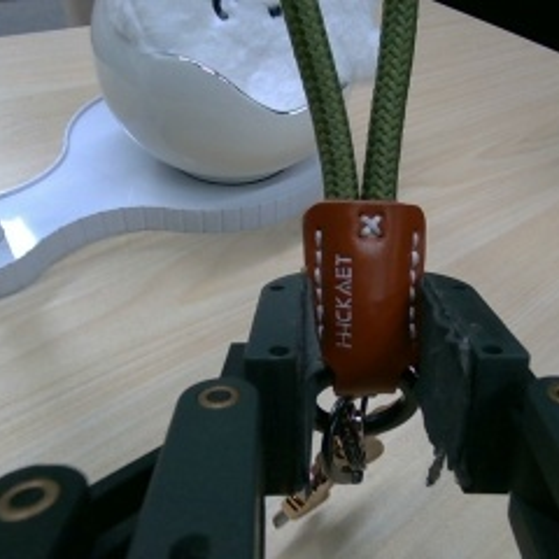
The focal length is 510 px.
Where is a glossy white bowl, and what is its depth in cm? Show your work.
Location: (206, 129)
Endpoints: (97, 61), (290, 164)
Size in the image = sqrt((290 - 97)**2 + (164 - 61)**2) = 219 px
Real size ~ 10.1 cm
Depth = focal length * real size / size in the image = 510 * 10.1 / 219 = 23.5 cm
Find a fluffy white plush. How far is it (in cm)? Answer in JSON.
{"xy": [238, 45], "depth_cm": 23.4}
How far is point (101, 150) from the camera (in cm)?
29.3
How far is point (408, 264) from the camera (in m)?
0.094
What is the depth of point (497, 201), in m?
0.326
